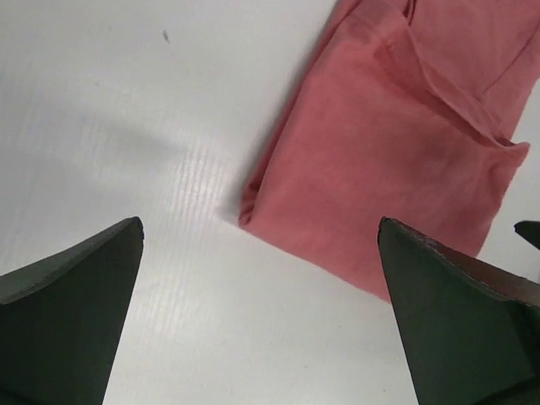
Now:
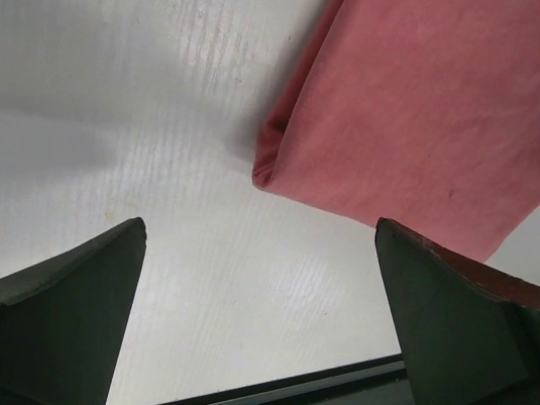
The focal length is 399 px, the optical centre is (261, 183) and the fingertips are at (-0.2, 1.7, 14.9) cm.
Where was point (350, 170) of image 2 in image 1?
[309, 221]
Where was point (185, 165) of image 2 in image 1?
[191, 215]
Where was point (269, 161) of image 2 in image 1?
[249, 210]
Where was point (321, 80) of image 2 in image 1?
[282, 154]
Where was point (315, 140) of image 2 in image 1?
[281, 195]
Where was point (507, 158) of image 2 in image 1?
[434, 224]
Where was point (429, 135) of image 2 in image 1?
[367, 202]
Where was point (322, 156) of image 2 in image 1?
[287, 207]
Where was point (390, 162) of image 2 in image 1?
[339, 219]
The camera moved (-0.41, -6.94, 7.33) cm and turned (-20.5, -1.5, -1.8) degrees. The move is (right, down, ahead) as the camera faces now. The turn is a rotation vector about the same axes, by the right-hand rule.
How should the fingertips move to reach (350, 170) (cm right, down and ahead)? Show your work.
In image 1: (309, 221)
Lens distortion: small
With the camera's turn undone = (309, 221) rotated by (20.5, 1.5, 1.8) degrees = (322, 77)
Parallax in y = 77 - 170 = -93 px
Pixels from centre = 77 - 183 = -106 px
Depth = (focal length * move down - pixels from centre * move ahead) / parallax = (399 * (-6.94) - (-106) * 7.33) / (-93) = (-2769.06 - (-776.98)) / (-93) = -1992.08 / (-93) = 21.4 cm
Right of the camera = (x - centre x) * depth / focal length = (350 - 261) * 21.4 / 399 = 4.8 cm
Down from the camera = (y - centre y) * depth / focal length = (170 - 183) * 21.4 / 399 = -0.7 cm
Offset = (right, down, depth) - fingertips = (4.8, -0.7, 21.4) - (-0.2, 1.7, 14.9) = (5.0, -2.4, 6.5) cm
Between the fingers? no
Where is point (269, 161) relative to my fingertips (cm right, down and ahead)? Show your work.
In image 1: (249, 210)
Lens distortion: small
With the camera's turn undone = (249, 210) rotated by (20.5, 1.5, 1.8) degrees = (261, 64)
Parallax in y = 64 - 161 = -97 px
Pixels from centre = 64 - 183 = -119 px
Depth = (focal length * move down - pixels from centre * move ahead) / parallax = (399 * (-6.94) - (-119) * 7.33) / (-97) = (-2769.06 - (-872.27)) / (-97) = -1896.79 / (-97) = 19.6 cm
Right of the camera = (x - centre x) * depth / focal length = (269 - 261) * 19.6 / 399 = 0.4 cm
Down from the camera = (y - centre y) * depth / focal length = (161 - 183) * 19.6 / 399 = -1.1 cm
Offset = (right, down, depth) - fingertips = (0.4, -1.1, 19.6) - (-0.2, 1.7, 14.9) = (0.6, -2.8, 4.7) cm
Between the fingers? no
